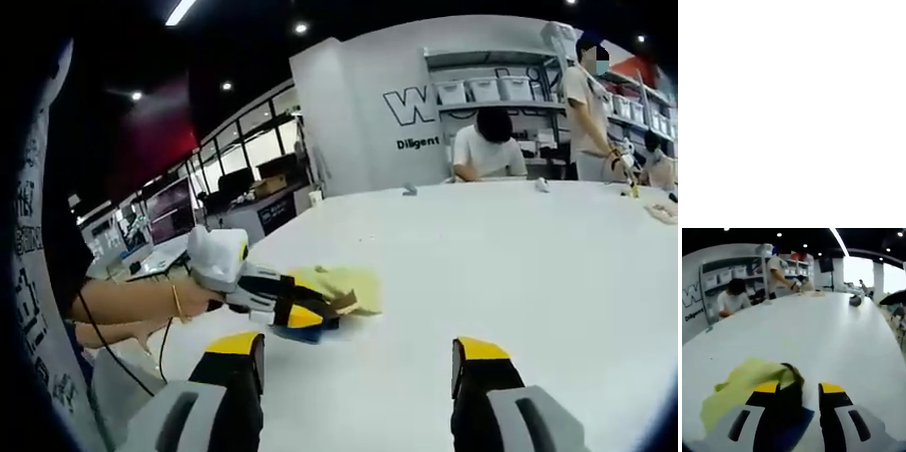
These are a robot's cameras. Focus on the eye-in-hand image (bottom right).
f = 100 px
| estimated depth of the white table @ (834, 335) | 32 centimeters |
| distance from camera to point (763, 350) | 29 centimeters |
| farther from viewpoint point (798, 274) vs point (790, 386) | point (798, 274) |
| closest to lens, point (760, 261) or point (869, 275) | point (760, 261) |
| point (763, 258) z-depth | 174 centimeters |
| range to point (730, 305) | 100 centimeters |
